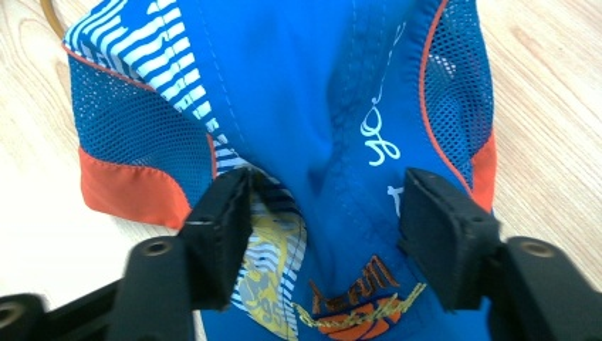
**Question:** I need to know which of pixel (338, 186) and pixel (129, 164) is farther from the camera.
**Answer:** pixel (129, 164)

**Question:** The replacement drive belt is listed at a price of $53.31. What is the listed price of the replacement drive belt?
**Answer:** The replacement drive belt is listed at $53.31.

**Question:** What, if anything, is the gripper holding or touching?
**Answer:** The gripper's black fingers are at a blue fabric item with mesh panels, although it is not clear whether they are grasping it.

**Question:** How far off is pixel (129, 164) from pixel (171, 135)? A rough figure will do. Spell it out.
**Answer:** three centimetres

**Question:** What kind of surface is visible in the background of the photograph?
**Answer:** A light, wood-grained surface

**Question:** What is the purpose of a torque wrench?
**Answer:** A torque wrench is used to tighten a fastener to a specified torque.

**Question:** how far is it the spot located at (320, 85) to pixel (229, 183)
A rough figure will do. Spell it out.
**Answer:** four centimetres

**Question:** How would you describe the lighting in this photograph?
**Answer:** Bright, with a strongly lit background

